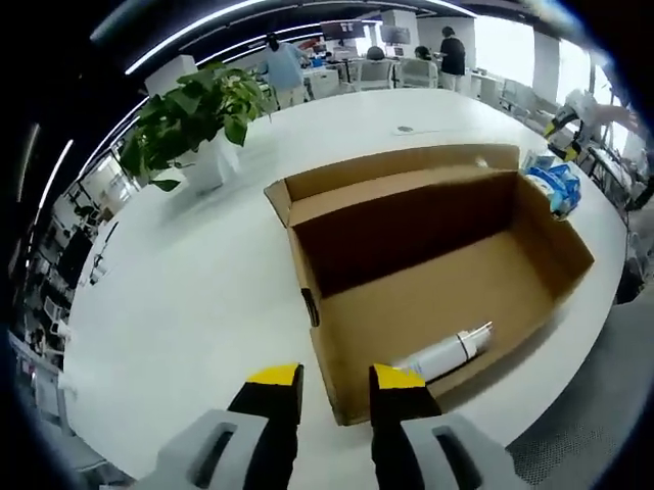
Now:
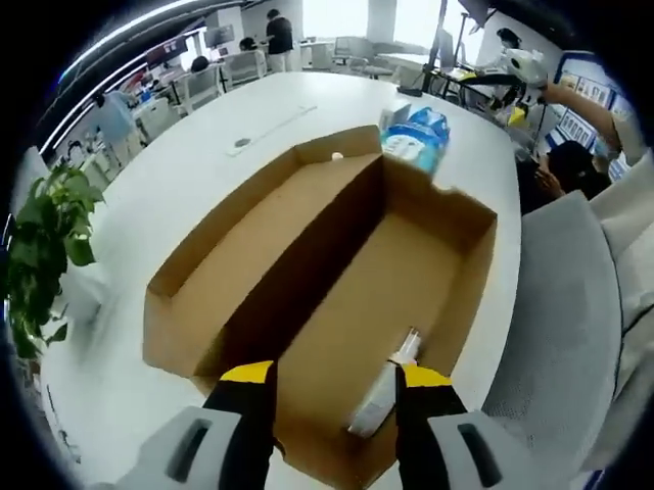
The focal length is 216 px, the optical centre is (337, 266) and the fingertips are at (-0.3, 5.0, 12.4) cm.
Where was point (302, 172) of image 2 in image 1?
[450, 165]
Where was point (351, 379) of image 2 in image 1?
[404, 339]
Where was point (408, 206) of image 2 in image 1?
[524, 230]
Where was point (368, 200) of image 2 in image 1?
[495, 209]
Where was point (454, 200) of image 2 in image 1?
[562, 227]
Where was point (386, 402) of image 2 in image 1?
[431, 370]
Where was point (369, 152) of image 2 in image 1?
[507, 168]
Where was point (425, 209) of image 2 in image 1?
[536, 234]
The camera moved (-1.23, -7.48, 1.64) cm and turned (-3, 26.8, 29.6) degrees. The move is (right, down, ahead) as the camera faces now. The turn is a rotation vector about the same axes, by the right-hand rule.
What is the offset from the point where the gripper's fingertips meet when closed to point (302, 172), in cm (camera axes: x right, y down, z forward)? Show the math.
Same point in image 1: (450, 165)
Lens distortion: too large to triangulate
Depth ≈ 29.8 cm
Right of the camera ≈ -5.1 cm
Down from the camera ≈ -14.1 cm
From the fingertips = (right, down, depth) - fingertips = (-5.1, -14.1, 29.8) - (-0.3, 5.0, 12.4) = (-4.8, -19.1, 17.4) cm
If I closed now, would that point be between the fingertips? no
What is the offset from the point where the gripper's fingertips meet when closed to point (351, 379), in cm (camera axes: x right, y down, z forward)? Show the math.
Same point in image 1: (404, 339)
Lens distortion: too large to triangulate
Depth ≈ 19.6 cm
Right of the camera ≈ 1.4 cm
Down from the camera ≈ 11.4 cm
From the fingertips = (right, down, depth) - fingertips = (1.4, 11.4, 19.6) - (-0.3, 5.0, 12.4) = (1.7, 6.4, 7.2) cm
If I closed now, would that point be between the fingertips? no
